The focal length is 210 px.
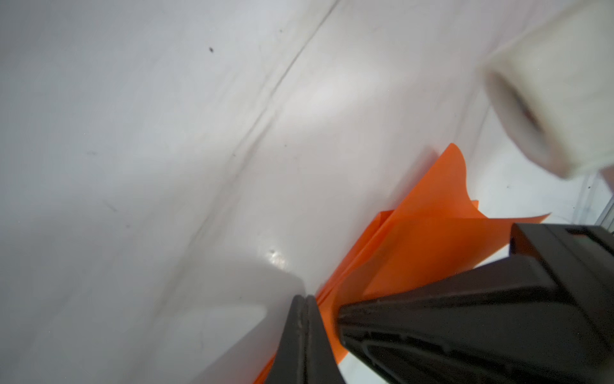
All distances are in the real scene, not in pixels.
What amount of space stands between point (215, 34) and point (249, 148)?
0.04 meters

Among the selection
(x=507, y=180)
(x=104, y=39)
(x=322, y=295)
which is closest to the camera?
(x=104, y=39)

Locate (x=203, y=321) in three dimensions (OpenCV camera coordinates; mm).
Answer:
(-37, 46, 79)

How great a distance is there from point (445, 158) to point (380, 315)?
9.6 centimetres

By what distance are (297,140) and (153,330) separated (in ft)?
0.27

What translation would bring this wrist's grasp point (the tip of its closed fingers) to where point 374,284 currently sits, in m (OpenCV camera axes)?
(0.039, -0.002, 0.020)

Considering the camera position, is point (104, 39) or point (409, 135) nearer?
point (104, 39)

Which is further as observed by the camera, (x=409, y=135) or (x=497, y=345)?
(x=409, y=135)

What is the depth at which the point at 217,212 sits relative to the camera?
7.8 cm

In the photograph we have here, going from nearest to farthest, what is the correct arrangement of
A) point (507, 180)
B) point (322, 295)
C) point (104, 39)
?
point (104, 39) < point (322, 295) < point (507, 180)

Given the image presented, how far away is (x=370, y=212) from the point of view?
0.11m

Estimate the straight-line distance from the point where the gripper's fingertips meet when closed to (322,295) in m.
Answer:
0.01

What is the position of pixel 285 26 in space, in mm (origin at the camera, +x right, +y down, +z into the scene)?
(-7, -58, 83)

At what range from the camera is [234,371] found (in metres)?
0.09

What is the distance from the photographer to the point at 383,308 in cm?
9.1

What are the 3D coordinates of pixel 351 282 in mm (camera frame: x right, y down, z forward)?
(25, 45, 109)

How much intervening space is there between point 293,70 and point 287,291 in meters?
0.09

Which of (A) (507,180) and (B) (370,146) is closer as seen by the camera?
(B) (370,146)

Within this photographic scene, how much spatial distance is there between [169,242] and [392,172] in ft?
0.34

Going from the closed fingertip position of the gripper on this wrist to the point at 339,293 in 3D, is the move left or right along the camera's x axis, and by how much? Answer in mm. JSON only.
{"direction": "right", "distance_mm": 19}

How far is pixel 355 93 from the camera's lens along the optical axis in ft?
0.33

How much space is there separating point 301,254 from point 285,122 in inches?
2.10

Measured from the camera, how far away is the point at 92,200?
0.06 m

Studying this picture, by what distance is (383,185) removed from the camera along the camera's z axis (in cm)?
11.4

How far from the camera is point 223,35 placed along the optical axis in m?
0.07

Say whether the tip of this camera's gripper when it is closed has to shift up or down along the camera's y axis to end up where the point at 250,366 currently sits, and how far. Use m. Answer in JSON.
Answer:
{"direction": "down", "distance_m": 0.019}

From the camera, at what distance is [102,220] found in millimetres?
63
